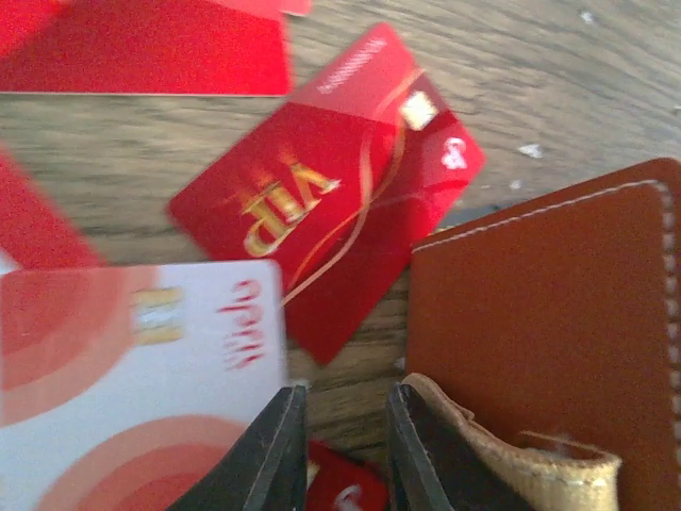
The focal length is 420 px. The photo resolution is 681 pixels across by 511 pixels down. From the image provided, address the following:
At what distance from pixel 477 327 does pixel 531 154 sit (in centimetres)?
9.2

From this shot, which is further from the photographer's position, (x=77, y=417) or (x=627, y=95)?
(x=627, y=95)

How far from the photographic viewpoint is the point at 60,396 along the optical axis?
0.078 metres

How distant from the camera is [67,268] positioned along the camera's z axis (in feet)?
0.265

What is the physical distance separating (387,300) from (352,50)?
2.79 inches

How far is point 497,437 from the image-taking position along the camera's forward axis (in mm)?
74

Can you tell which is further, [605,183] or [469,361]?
[469,361]

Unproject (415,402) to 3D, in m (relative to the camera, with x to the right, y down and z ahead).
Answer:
(0.014, 0.028, 0.080)

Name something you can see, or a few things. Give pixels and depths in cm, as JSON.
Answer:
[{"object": "red blotch", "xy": [160, 463], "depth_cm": 8.5}, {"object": "red VIP card", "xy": [330, 192], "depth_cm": 11.0}, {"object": "holder", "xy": [553, 341], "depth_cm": 6.6}]

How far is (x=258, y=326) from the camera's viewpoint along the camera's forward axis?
9.7cm

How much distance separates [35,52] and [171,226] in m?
0.042

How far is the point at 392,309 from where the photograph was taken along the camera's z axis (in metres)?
0.116

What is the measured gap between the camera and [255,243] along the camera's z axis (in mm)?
99

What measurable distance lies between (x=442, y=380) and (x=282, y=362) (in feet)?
0.122

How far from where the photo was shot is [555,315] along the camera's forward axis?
0.066 m

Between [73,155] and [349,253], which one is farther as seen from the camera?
[349,253]

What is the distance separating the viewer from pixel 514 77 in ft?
0.486

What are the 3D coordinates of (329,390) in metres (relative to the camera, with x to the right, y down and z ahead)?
(-0.004, 0.033, 0.105)
